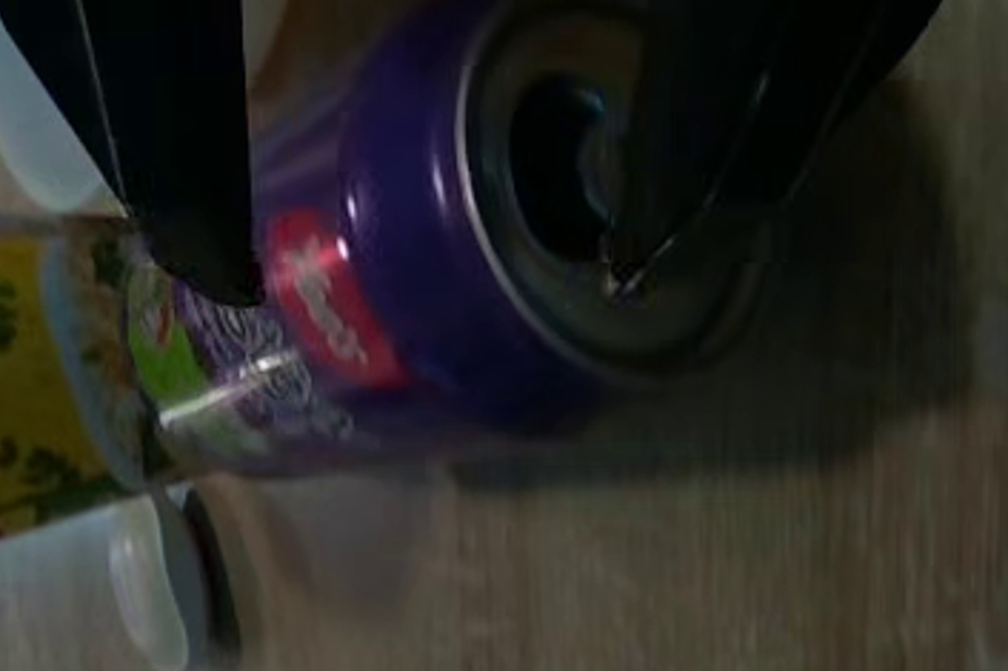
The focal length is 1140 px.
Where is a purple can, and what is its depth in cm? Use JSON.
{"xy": [435, 201], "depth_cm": 12.5}
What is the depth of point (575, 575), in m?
0.191
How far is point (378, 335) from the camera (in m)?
0.139
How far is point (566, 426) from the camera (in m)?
0.142
